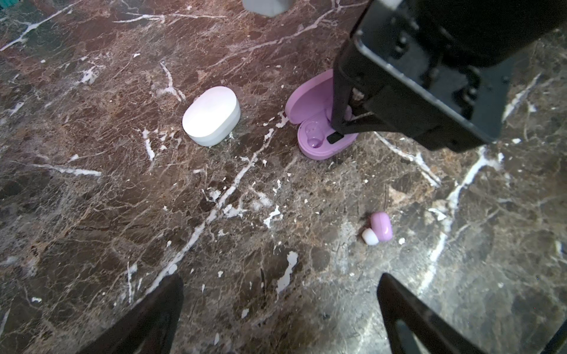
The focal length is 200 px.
The open purple case at (309,135) is at a depth of 18.5 centimeters.
The white case at (211,115) is at a depth of 19.0 centimeters.
The real-world width of the white case at (211,115) is close to 5.8 centimeters.
